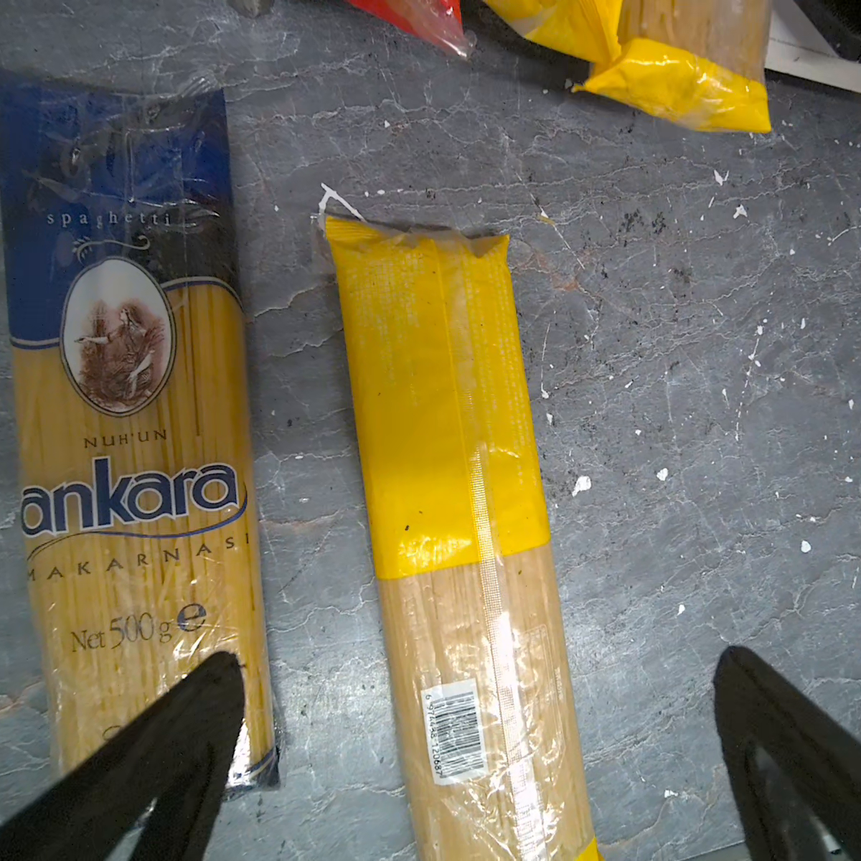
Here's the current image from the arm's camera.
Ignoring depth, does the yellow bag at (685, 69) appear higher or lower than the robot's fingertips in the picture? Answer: higher
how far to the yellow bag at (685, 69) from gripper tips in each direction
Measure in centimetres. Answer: right: 8.6 cm, up: 11.5 cm, forward: 17.0 cm
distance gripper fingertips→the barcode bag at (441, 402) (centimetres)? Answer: approximately 13.6 cm
